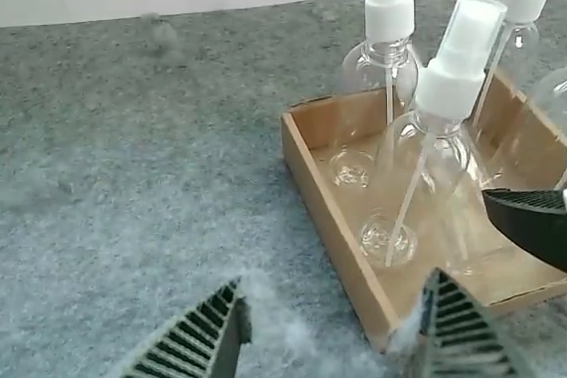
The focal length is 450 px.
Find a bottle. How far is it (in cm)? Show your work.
Pixel: (423, 151)
Opposite edges: (400, 116), (469, 150)
Apparent size = √((469 - 400)² + (150 - 116)²) = 77 px
Real size ≈ 3.5 cm
Distance from the camera = focal length · real size / apparent size = 450 · 3.5 / 77 = 20.5 cm
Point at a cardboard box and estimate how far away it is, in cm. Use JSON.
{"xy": [516, 281], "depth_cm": 26.0}
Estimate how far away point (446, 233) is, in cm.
27.7
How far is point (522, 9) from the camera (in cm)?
22.5
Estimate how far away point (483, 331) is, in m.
0.099
